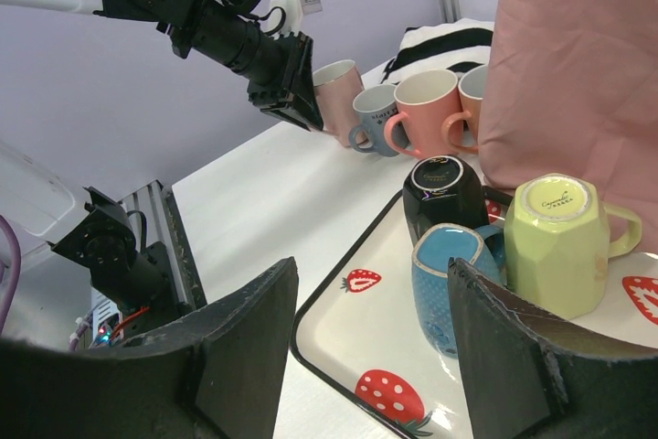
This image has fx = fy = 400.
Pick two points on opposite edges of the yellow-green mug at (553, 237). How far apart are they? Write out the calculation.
True size ≈ 9.5 cm
Edge pixels: (509, 209), (607, 273)
Apparent size = √((607 - 509)² + (273 - 209)²) = 117 px
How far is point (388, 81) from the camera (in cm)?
66.4
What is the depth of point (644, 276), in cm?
34.6
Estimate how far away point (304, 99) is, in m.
0.52
